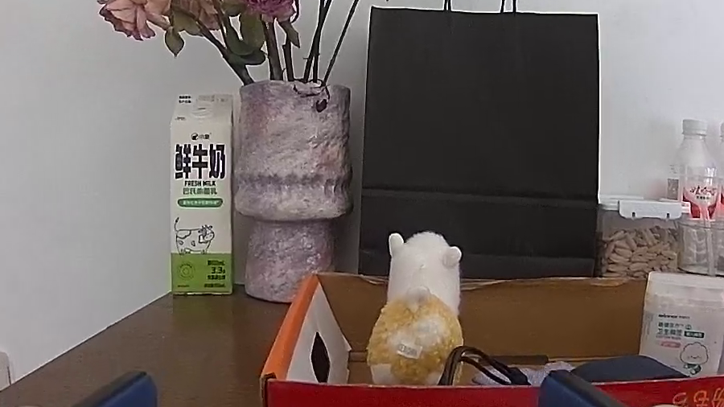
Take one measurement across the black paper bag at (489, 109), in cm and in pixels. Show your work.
Actual span ≈ 24.6 cm
Edge pixels: (366, 106), (599, 112)
Span in the image = √((599 − 366)² + (112 − 106)²) = 233 px
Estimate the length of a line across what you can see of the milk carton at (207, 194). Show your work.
Actual span ≈ 7.3 cm
Edge pixels: (169, 194), (232, 194)
Span in the image = 232 − 169 = 63 px
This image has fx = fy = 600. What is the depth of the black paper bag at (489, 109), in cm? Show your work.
Depth = focal length × actual span ÷ span in the image = 600 × 24.6 ÷ 233 = 63.3 cm
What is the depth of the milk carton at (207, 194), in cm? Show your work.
Depth = focal length × actual span ÷ span in the image = 600 × 7.3 ÷ 63 = 69.5 cm
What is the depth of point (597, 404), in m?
0.110
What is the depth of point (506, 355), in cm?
46.4
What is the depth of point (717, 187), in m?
0.639
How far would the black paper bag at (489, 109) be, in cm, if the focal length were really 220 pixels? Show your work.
Depth = focal length × actual span ÷ span in the image = 220 × 24.6 ÷ 233 = 23.2 cm
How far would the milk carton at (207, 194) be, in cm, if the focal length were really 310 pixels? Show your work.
Depth = focal length × actual span ÷ span in the image = 310 × 7.3 ÷ 63 = 35.9 cm
